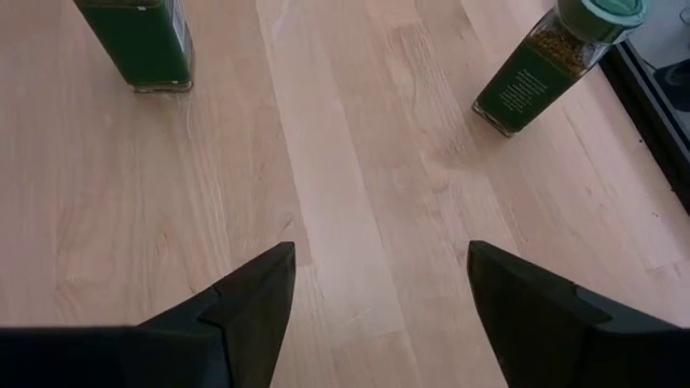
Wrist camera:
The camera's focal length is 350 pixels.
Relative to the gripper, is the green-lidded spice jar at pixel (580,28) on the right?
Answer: yes
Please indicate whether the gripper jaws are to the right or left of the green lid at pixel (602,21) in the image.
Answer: left
